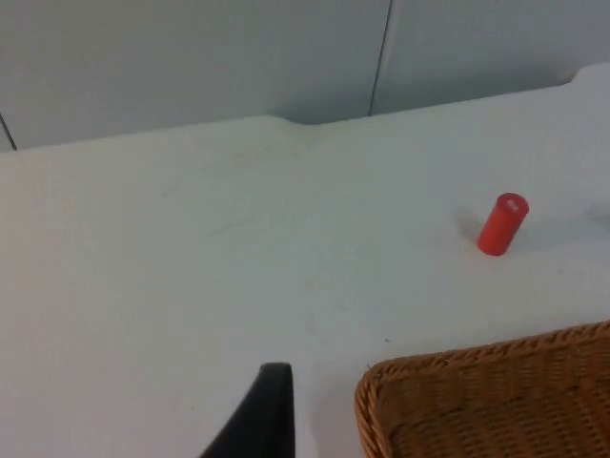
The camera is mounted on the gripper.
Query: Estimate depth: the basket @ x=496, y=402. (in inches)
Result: 18.7 inches
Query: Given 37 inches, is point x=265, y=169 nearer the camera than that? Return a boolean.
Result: True
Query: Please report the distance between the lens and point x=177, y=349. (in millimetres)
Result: 503 millimetres
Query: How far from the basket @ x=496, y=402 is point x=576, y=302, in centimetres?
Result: 14.9 centimetres
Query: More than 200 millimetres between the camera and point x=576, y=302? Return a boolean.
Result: True
